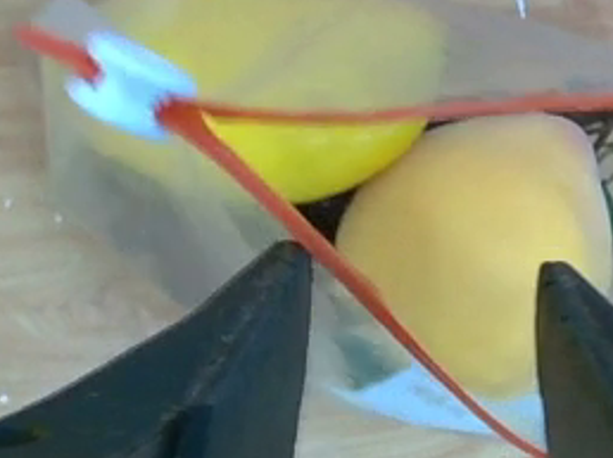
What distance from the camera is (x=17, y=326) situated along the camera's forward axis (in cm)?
35.1

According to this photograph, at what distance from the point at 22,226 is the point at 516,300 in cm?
19.7

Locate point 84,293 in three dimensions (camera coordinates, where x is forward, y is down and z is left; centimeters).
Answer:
(35.9, 2.3, 8.1)

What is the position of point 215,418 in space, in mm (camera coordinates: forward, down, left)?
(92, 18, 8)

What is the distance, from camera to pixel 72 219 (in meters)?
0.357

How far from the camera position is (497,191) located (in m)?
0.232

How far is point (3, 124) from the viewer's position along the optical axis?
0.345 metres

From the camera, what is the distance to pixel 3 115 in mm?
345

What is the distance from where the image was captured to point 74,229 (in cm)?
35.7

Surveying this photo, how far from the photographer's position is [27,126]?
349mm

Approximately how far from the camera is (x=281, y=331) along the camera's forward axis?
12.9 centimetres

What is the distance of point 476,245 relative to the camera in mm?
230

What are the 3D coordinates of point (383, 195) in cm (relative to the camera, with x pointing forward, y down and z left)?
(24.4, -0.9, -2.1)

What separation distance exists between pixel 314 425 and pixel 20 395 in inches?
4.63
